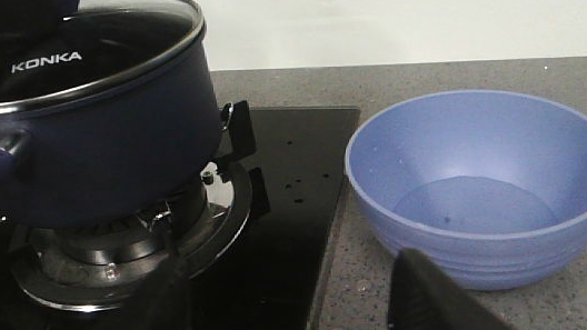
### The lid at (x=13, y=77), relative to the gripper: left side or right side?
Left.

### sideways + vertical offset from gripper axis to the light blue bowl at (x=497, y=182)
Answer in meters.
0.144 meters to the right, 0.087 meters down.

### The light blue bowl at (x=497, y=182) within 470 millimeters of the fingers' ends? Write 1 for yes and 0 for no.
1

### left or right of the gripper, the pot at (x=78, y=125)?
Left.

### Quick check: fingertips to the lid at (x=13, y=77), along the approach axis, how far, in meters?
0.185 meters.

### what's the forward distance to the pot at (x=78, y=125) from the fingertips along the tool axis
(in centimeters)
16.8 centimeters.

